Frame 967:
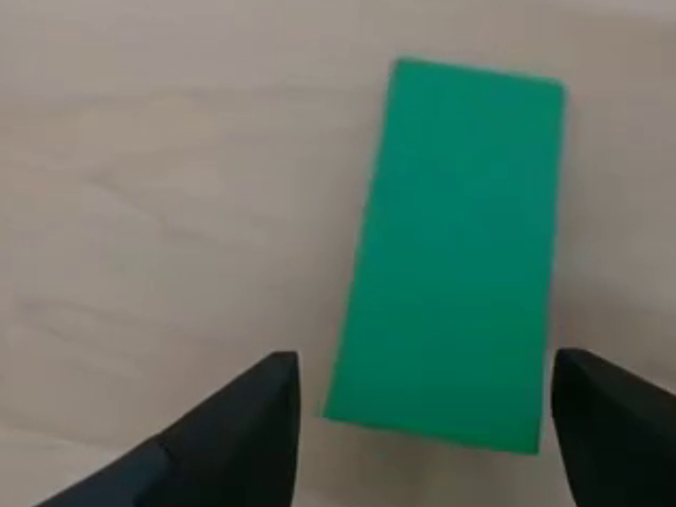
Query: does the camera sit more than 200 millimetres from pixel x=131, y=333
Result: nope
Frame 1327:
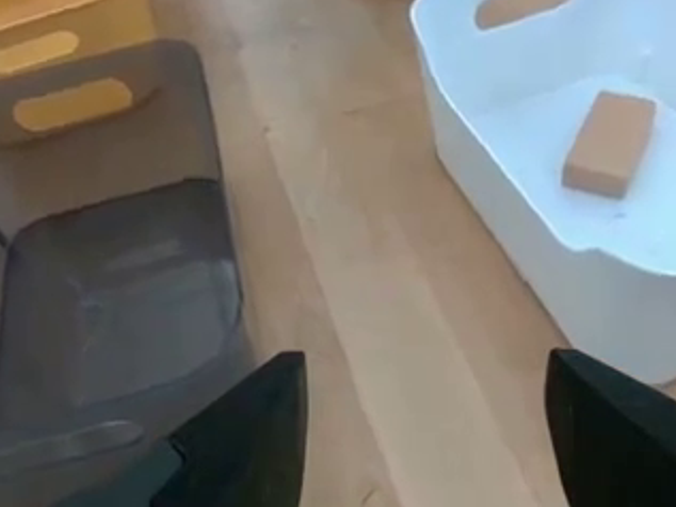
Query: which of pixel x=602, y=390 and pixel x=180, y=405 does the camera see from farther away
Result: pixel x=180, y=405
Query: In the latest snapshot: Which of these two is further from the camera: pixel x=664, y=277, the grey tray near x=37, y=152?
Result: the grey tray near x=37, y=152
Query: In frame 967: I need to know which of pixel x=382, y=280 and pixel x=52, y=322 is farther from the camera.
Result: pixel x=52, y=322
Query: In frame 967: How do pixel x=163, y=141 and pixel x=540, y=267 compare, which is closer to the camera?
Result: pixel x=540, y=267
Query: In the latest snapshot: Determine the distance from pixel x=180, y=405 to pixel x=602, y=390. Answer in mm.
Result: 153 millimetres
